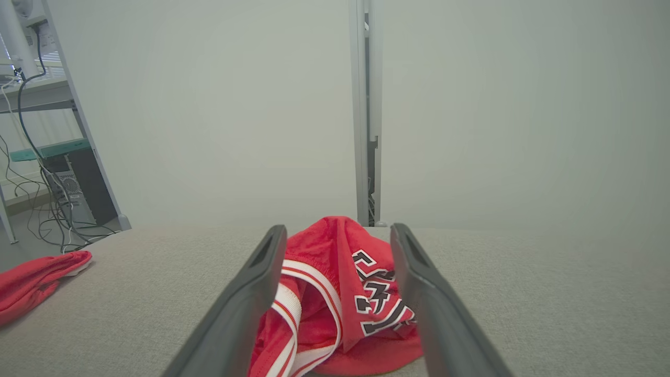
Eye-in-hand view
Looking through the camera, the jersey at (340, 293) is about 22.7 cm away.
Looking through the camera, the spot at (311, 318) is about 24.0 cm away.
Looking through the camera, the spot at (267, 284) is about 8.3 cm away.
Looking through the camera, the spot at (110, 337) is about 27.3 cm away.
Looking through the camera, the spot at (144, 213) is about 100.9 cm away.
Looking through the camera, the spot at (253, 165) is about 82.0 cm away.
